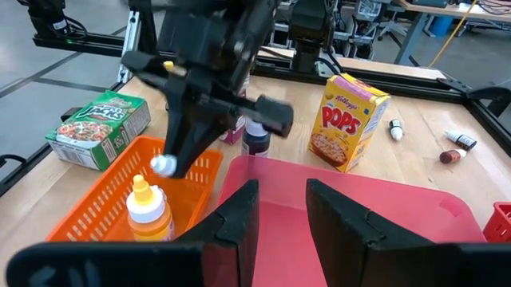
<question>Give the 3D coordinates of the small dark bottle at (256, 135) relative to the camera origin, in centimetres, with the axis convention x right, y down, z forward.</question>
<answer>(-0.1, -1.0, 29.8)</answer>
